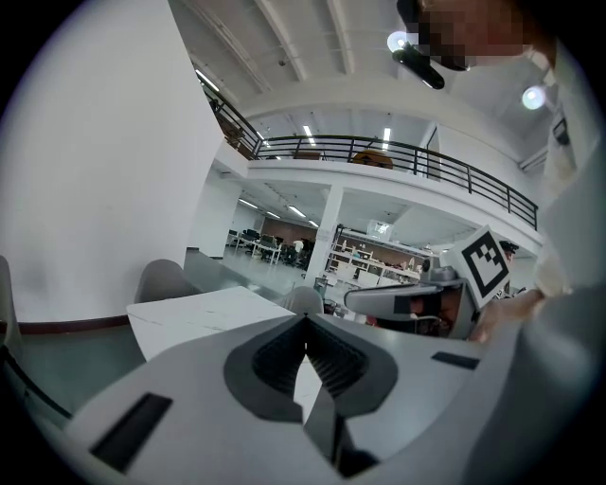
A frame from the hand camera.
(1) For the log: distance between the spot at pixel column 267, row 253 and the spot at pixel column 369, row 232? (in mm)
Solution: 4009 mm
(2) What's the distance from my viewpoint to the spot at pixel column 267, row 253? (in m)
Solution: I'd estimate 5.47 m.
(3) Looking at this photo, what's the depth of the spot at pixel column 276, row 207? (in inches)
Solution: I'd estimate 197 in.
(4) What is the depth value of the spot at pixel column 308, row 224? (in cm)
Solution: About 514 cm.
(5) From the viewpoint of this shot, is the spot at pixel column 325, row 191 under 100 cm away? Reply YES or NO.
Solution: NO.
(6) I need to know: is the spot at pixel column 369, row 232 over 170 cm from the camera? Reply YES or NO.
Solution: YES.
